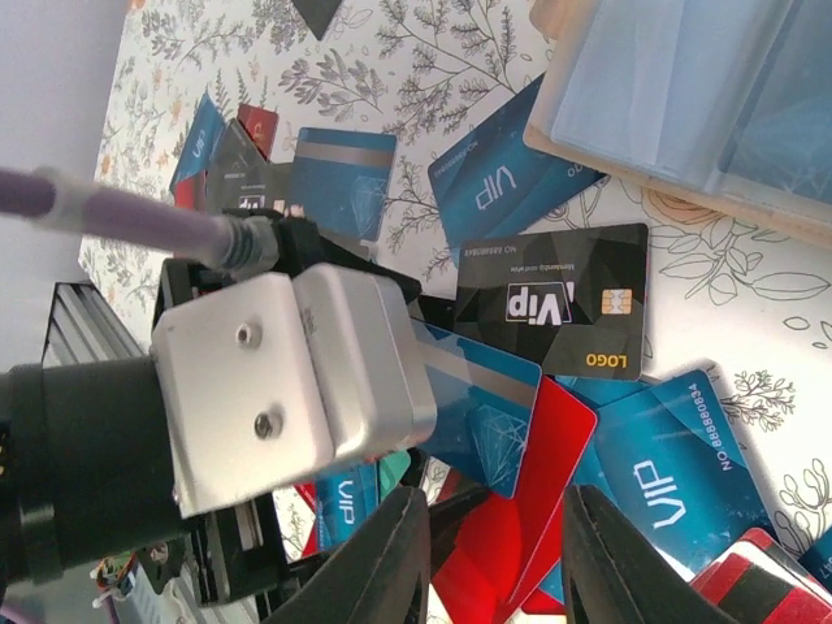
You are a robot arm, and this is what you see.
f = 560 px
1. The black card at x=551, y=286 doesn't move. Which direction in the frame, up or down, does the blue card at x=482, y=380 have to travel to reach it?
up
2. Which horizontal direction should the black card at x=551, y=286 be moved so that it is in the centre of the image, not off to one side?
left
